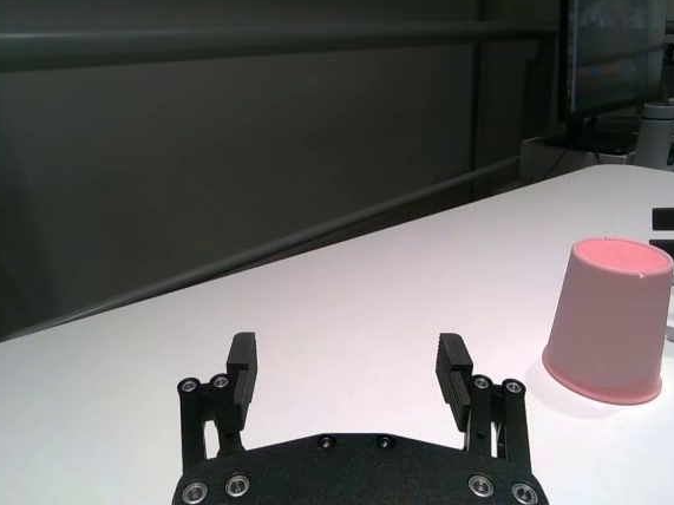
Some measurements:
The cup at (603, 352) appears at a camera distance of 26.3 centimetres.
